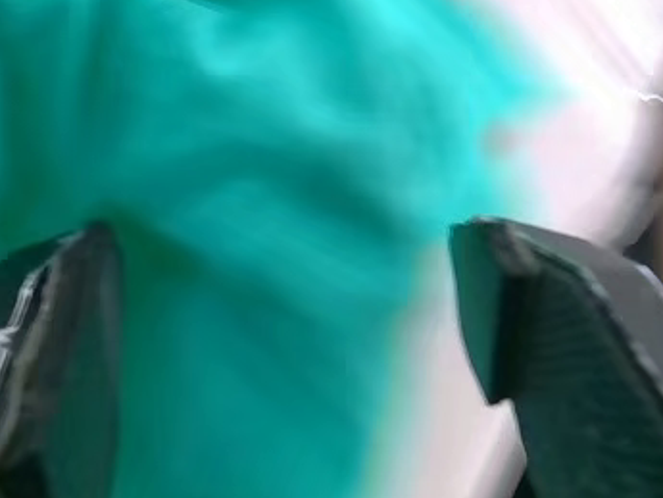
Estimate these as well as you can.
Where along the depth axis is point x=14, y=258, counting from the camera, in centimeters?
Around 7.8 cm.
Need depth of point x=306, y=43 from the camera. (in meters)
Its depth is about 0.101 m.
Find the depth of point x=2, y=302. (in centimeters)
7.1 cm or so.
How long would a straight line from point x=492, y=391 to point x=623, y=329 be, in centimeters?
It comes to 2.9 cm.
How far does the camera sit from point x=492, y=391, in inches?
The camera is 4.0 in from point x=492, y=391.
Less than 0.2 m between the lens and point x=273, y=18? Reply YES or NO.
YES
